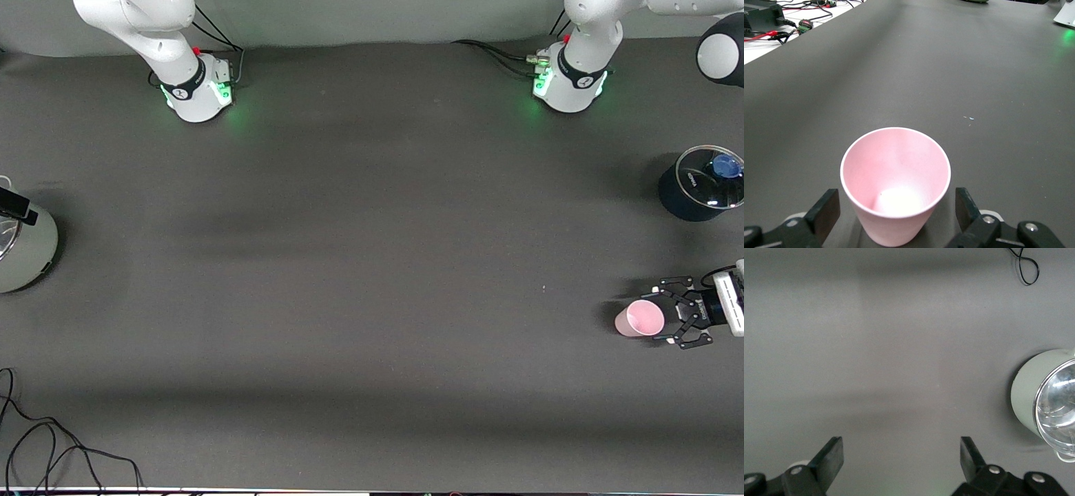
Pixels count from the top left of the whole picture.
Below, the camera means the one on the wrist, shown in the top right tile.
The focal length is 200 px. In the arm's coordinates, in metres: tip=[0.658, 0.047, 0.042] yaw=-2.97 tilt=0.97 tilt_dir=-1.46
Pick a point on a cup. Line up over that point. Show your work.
Cup: at (895, 183)
Spot straight below the gripper: (897, 222)
Offset right in the image ≈ -0.004 m
Offset up in the image ≈ 0.031 m
Image right, in the arm's axes = (cos(yaw), sin(yaw)) = (cos(-2.97), sin(-2.97)) = (-0.985, -0.171)
Image up, in the arm's axes = (-sin(yaw), cos(yaw)) = (0.171, -0.985)
Move = offset right × image right + offset up × image up = -0.004 × (-0.985, -0.171) + 0.031 × (0.171, -0.985) = (0.009, -0.030) m
Goal = tip + move = (0.658, 0.047) + (0.009, -0.030) = (0.667, 0.017) m
Length of the move = √(0.009² + (-0.030)²) = 0.031 m
Already lined up (within 0.02 m)? 0.031 ≥ 0.02, so no
